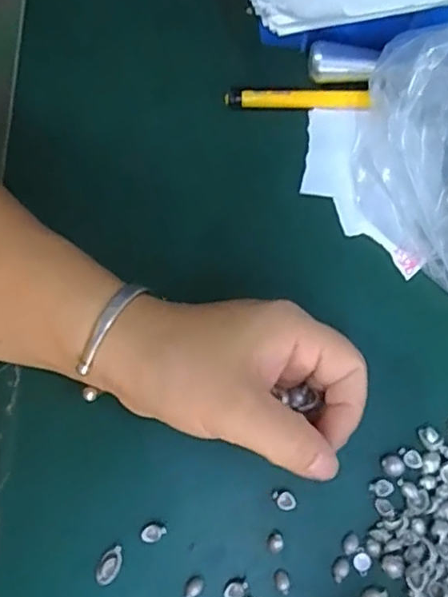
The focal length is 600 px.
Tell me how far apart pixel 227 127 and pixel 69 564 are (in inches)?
9.31

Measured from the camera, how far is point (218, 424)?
0.236 metres

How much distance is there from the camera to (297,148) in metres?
0.330

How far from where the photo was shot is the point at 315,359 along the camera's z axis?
0.255m

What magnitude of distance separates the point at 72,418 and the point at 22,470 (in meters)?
0.034

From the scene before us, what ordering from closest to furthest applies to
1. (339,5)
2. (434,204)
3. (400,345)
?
(339,5) → (434,204) → (400,345)

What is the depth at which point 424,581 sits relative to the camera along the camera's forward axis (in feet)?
0.942

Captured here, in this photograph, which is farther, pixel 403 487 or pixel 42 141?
pixel 42 141

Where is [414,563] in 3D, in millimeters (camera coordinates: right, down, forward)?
(92, 128, 290)

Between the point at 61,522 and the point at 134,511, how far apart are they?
35mm

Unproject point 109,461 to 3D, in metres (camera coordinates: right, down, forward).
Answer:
(-0.055, 0.079, 0.302)

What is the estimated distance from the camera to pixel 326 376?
0.258 meters

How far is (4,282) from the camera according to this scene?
263mm

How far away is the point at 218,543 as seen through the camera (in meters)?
0.297

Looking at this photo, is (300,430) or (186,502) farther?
(186,502)

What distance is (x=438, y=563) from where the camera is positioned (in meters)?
0.289

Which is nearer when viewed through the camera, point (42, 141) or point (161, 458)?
point (161, 458)

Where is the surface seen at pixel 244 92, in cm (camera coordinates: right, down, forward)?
(1.2, -11.4, 33.1)

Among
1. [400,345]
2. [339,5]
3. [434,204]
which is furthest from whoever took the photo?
[400,345]

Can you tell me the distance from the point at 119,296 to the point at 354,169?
15.1 centimetres

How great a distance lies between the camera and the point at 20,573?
299 mm

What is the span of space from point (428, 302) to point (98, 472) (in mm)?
190

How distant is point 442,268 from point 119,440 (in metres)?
0.188
